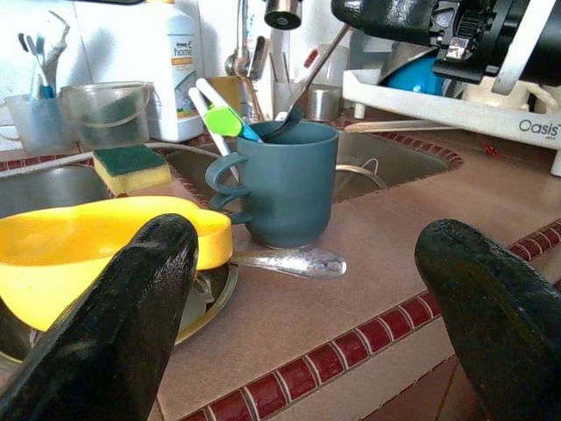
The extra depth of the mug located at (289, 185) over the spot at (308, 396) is 7 centimeters.
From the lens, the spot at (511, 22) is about 18 centimeters away.
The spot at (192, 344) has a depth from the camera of 21 centimeters.
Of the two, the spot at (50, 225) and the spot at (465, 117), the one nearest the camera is the spot at (50, 225).
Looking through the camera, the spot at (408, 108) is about 62 centimeters away.
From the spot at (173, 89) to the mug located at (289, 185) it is 36 centimeters.
